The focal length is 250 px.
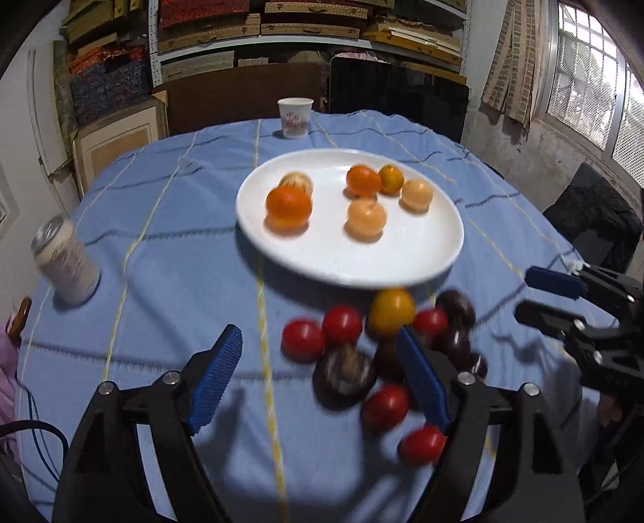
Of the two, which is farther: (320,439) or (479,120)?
(479,120)

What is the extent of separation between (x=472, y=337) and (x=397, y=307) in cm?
8.9

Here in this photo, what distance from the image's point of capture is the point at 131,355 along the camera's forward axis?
0.159 metres

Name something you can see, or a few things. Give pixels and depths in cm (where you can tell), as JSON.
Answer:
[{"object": "yellow fruit", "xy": [392, 307], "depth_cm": 17.4}, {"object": "drink can", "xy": [67, 261]}, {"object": "paper cup", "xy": [294, 117], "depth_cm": 43.5}, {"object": "striped pale fruit", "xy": [296, 181]}, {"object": "white plate", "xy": [341, 249], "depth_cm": 24.6}]

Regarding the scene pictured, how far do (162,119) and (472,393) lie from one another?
1426 millimetres

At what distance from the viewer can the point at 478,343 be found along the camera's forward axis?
182 millimetres

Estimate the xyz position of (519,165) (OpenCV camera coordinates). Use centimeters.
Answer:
(126.1, -62.9, 107.6)

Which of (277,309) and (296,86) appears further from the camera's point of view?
(296,86)

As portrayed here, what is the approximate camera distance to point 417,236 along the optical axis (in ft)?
0.885

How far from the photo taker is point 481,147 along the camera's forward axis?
132.3 cm

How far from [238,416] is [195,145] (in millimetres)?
537

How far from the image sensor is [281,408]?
15.0 cm

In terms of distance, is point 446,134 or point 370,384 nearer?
point 370,384

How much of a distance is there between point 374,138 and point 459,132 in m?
1.440

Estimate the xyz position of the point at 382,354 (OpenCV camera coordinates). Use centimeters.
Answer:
(4.4, 6.1, 15.8)

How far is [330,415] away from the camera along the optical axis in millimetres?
148

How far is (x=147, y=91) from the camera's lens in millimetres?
839

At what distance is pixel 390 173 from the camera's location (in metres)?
0.300
